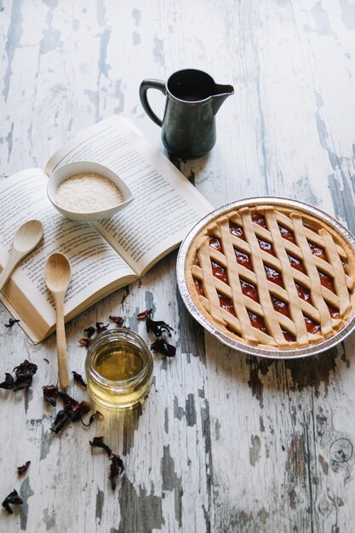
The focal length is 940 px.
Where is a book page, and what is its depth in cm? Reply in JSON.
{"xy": [147, 187], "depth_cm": 128.5}
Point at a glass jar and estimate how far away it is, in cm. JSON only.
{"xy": [118, 369], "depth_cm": 113.9}
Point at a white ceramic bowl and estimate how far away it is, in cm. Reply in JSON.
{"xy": [82, 169], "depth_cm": 125.2}
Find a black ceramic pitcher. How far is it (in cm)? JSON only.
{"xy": [187, 111], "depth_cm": 124.1}
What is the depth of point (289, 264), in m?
1.21
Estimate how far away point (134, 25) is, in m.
1.45
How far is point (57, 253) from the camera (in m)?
1.20
